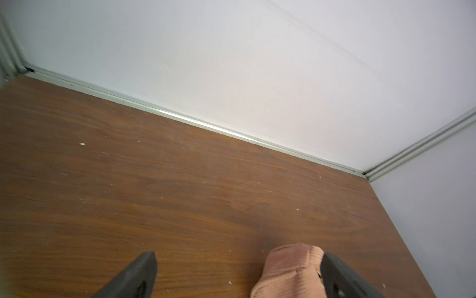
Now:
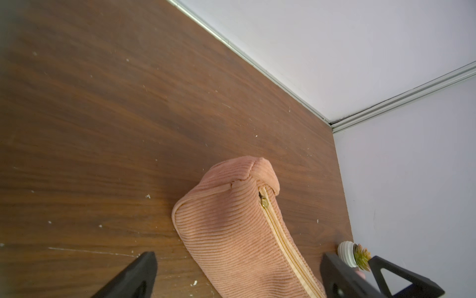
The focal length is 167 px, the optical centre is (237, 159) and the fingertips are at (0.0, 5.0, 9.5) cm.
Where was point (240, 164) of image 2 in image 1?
[299, 254]
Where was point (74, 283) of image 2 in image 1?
out of view
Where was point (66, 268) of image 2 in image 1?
out of view
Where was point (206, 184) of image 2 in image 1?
[275, 271]
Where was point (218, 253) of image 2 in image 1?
out of view
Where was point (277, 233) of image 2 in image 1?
out of view
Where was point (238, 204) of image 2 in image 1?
[305, 287]
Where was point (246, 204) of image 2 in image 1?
[311, 286]
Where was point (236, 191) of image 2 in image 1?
[301, 277]
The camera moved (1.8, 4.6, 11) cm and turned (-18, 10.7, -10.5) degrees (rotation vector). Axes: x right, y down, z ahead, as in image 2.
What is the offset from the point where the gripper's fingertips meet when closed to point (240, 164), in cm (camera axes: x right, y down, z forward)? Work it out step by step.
Same point in image 1: (299, 254)
Lens distortion: small, but non-square pixels can throw off triangulation
Depth by eye ~ 16.8 cm
Right of the camera = (x - centre x) * depth / focal length = (240 - 237) * 16.8 / 167 = 0.3 cm
Down from the camera = (y - centre y) * depth / focal length = (164 - 159) * 16.8 / 167 = 0.5 cm
From the fingertips = (right, down, depth) - fingertips = (0.3, 0.5, 16.8) - (0.0, 5.0, 9.5) = (0.3, -4.5, 7.3) cm
Between the fingers? no
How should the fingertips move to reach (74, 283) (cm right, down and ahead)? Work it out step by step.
Same point in image 1: out of view, so can't triangulate
Depth by eye ~ 14.6 cm
Right of the camera ~ -14.5 cm
Down from the camera ~ 10.2 cm
From the fingertips = (right, down, depth) - fingertips = (-14.5, 10.2, 14.6) - (0.0, 5.0, 9.5) = (-14.5, 5.2, 5.1) cm
Between the fingers? no
